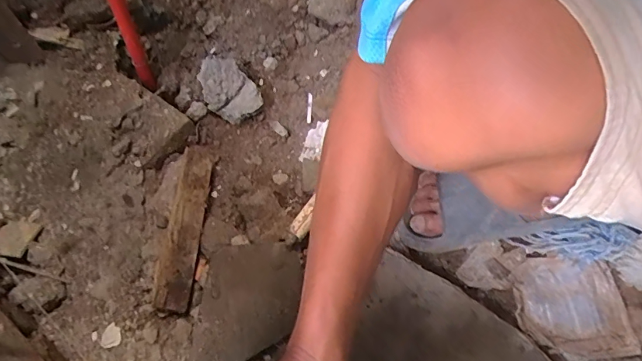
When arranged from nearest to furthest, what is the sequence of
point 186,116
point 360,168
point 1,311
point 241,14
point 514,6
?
point 514,6 < point 360,168 < point 1,311 < point 186,116 < point 241,14

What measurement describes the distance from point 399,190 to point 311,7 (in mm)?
498

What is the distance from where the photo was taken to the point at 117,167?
62.2 centimetres

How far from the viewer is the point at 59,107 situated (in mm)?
652

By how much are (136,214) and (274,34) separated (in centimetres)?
38.5

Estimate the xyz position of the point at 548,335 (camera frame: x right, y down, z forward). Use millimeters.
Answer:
(281, 192, 533)

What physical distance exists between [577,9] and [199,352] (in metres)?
0.503

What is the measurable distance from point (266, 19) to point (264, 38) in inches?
1.40

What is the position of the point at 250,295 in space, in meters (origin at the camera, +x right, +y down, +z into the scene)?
(-0.090, 0.148, 0.552)

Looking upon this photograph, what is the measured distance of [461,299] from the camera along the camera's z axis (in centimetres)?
54.7

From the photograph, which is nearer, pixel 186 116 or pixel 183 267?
pixel 183 267

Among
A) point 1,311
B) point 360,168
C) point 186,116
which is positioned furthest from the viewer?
point 186,116

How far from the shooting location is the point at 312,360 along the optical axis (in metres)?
0.299

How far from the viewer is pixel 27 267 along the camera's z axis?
0.542m

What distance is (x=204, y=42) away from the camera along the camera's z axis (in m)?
0.765

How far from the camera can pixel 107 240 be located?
57.8 cm

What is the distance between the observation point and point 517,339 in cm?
52.7

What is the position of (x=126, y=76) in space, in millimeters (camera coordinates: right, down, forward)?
(-321, -171, 706)

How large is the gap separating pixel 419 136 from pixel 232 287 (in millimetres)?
396

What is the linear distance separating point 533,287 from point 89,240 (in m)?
0.584

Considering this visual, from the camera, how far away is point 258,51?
750 millimetres

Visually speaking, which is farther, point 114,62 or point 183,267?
point 114,62

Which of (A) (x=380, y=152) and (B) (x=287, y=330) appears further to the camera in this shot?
(B) (x=287, y=330)
